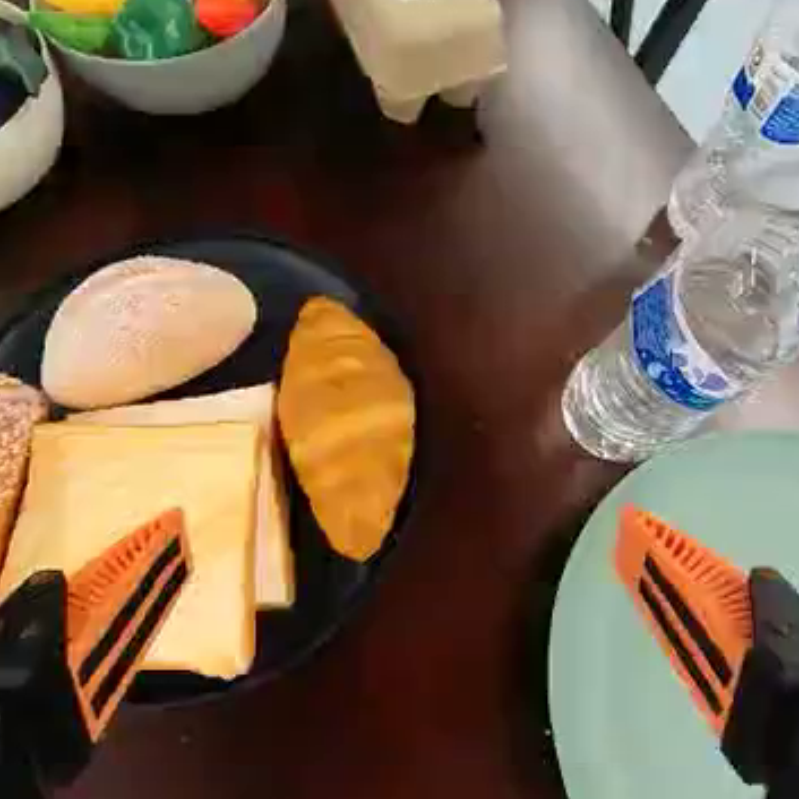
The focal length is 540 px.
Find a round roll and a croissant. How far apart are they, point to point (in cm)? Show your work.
Round roll: at (150, 329), depth ≈ 26.5 cm
Croissant: at (345, 424), depth ≈ 25.2 cm
Gap in the image plane ≈ 10.7 cm
Depth gap = 26.5 - 25.2 = 1.3 cm
Distance = sqrt(gap in the image plane^2 + depth gap^2) = sqrt(10.7^2 + 1.3^2) = 10.8 cm
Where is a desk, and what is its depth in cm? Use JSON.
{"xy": [451, 775], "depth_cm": 23.8}
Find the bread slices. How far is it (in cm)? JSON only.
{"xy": [91, 505], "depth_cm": 24.2}
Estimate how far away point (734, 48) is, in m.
1.49
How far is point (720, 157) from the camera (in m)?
0.30
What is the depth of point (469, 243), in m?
0.35
